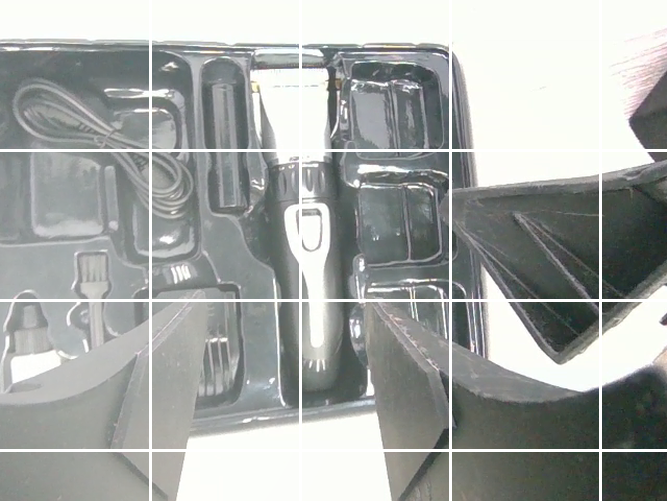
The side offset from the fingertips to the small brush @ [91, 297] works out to 9.2cm to the left.
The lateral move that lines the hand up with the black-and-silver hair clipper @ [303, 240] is 1.0cm to the right.
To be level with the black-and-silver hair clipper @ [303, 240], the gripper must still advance 7.5cm.
